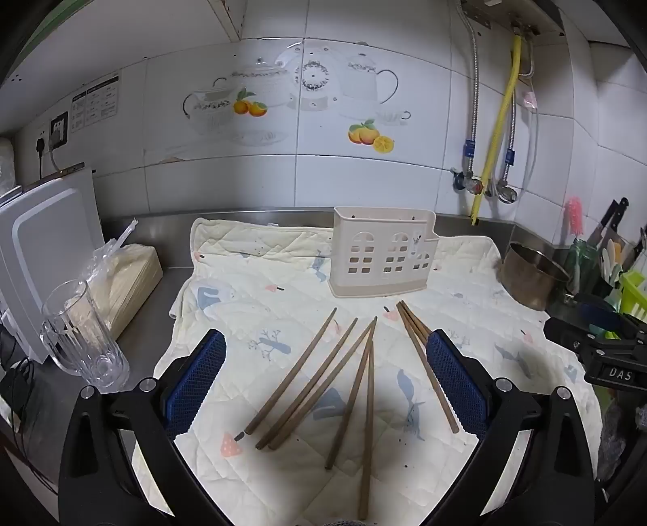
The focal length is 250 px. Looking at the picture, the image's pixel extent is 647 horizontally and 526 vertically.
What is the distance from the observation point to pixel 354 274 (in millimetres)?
411

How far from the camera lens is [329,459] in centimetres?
18.5

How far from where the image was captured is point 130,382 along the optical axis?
0.224m

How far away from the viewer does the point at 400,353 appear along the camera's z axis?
0.317 metres

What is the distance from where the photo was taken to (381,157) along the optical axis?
479 millimetres

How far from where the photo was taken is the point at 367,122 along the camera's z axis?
17.36 inches

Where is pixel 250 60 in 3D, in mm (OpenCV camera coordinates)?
(-142, -382, 343)

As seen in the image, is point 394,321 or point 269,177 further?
point 269,177

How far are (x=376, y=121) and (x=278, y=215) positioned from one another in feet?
0.912

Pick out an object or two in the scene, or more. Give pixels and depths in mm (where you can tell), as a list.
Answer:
- clear glass [81, 332]
- wrapped block [125, 279]: 330 mm
- cream plastic utensil holder [382, 251]: 396 mm
- quilted cloth [283, 295]: 418 mm
- white board [45, 259]

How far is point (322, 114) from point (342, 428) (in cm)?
50.1

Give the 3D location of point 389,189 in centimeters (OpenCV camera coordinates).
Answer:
(13.8, -15.6, 51.6)

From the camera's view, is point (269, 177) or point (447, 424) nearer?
point (447, 424)

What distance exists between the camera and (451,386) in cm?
8.0

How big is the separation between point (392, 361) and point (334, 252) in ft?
0.646

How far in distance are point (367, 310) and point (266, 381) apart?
20.5 cm

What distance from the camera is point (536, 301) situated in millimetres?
391

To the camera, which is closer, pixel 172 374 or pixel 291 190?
pixel 172 374
